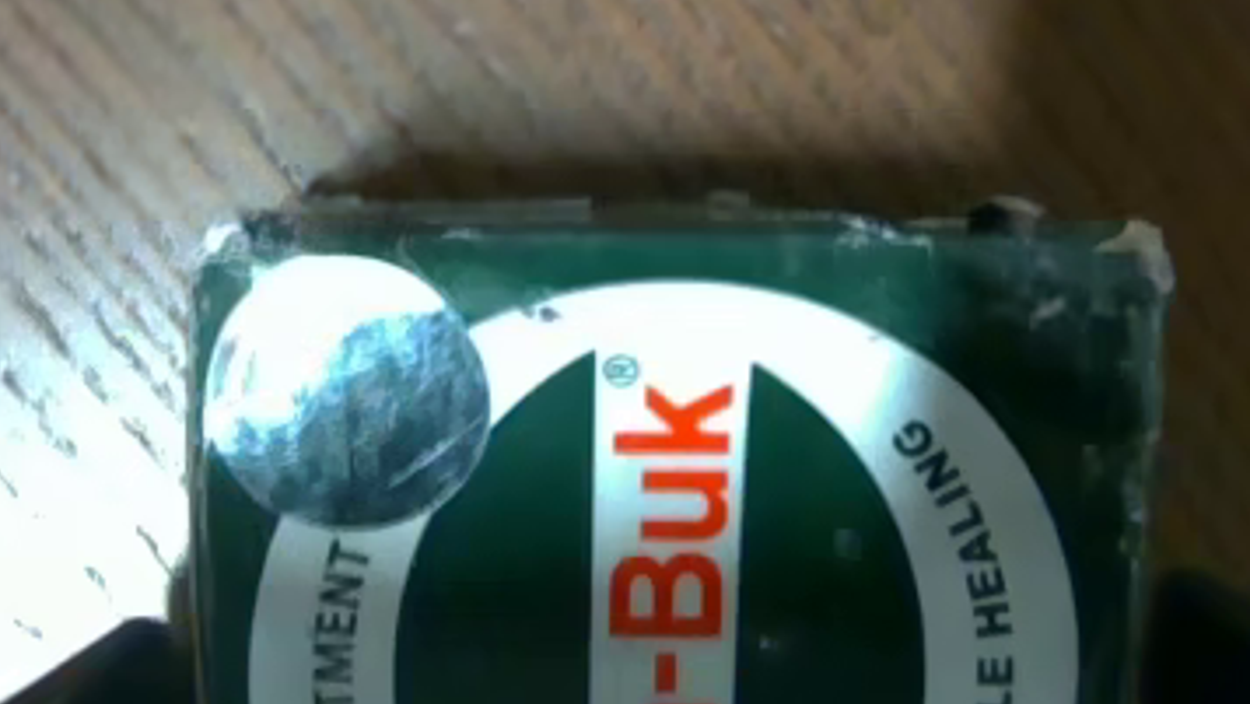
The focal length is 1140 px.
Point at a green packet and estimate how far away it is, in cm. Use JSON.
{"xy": [712, 677], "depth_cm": 7.2}
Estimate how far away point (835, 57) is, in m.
0.092
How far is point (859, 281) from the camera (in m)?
0.069
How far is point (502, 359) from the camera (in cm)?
6.9
